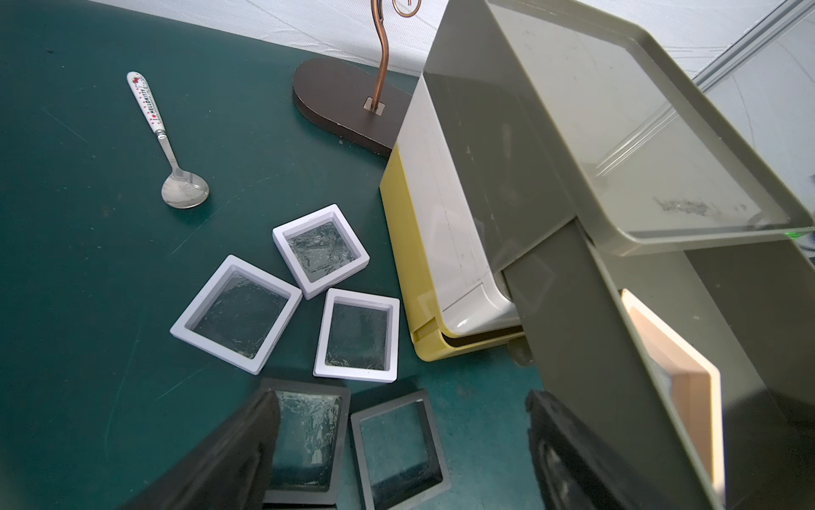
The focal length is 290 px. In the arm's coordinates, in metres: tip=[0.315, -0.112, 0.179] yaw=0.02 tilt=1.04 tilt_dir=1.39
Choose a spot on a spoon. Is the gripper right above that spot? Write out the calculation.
Spoon: pixel (185, 190)
Going straight down, the gripper lands at: (341, 420)
Error right in the picture: about -0.160 m
Error up in the picture: about 0.169 m
Picture right, in the arm's axes = (cos(yaw), sin(yaw)) = (cos(0.02), sin(0.02)) = (1.000, 0.020)
Picture up, in the arm's axes = (-sin(yaw), cos(yaw)) = (-0.020, 1.000)
Move = error right * picture right + error up * picture up = -0.160 * (1.000, 0.020) + 0.169 * (-0.020, 1.000) = (-0.163, 0.166) m
New position = tip + move = (0.315, -0.112) + (-0.163, 0.166) = (0.152, 0.054) m
Distance to move = sqrt((-0.163)^2 + 0.166^2) = 0.233 m
Lined up (within 0.02 m)? 0.233 >= 0.02, so no
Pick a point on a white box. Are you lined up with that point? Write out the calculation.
White box: pixel (236, 268)
Going straight down, the gripper lands at: (341, 420)
Error right in the picture: about -0.101 m
Error up in the picture: about 0.105 m
Picture right, in the arm's axes = (cos(yaw), sin(yaw)) = (cos(0.02), sin(0.02)) = (1.000, 0.020)
Picture up, in the arm's axes = (-sin(yaw), cos(yaw)) = (-0.020, 1.000)
Move = error right * picture right + error up * picture up = -0.101 * (1.000, 0.020) + 0.105 * (-0.020, 1.000) = (-0.103, 0.103) m
New position = tip + move = (0.315, -0.112) + (-0.103, 0.103) = (0.212, -0.009) m
Distance to move = sqrt((-0.103)^2 + 0.103^2) = 0.146 m
Lined up (within 0.02 m)? 0.146 >= 0.02, so no
